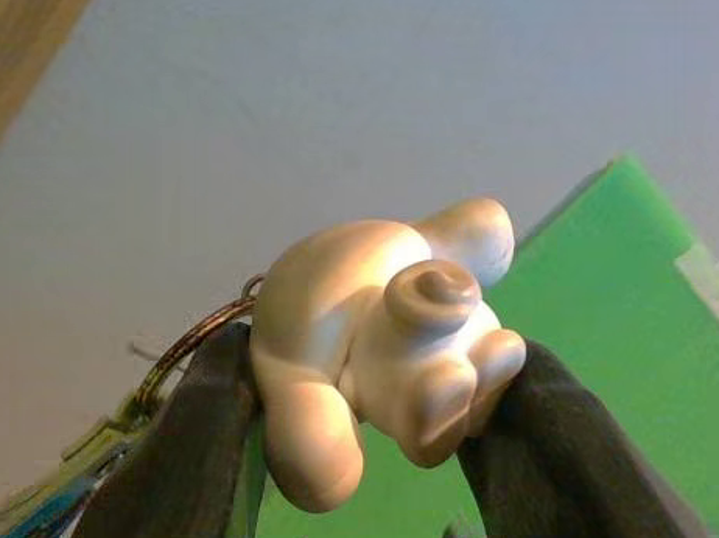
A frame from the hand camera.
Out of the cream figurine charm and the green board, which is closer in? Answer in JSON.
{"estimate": "cream figurine charm"}

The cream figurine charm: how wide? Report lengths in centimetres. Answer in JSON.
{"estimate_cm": 3.5}

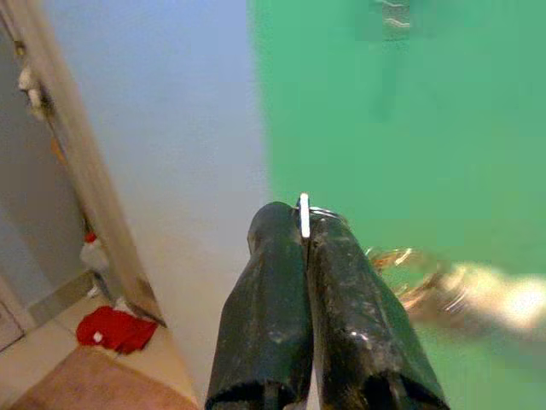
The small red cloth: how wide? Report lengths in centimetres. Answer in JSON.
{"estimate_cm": 11.4}

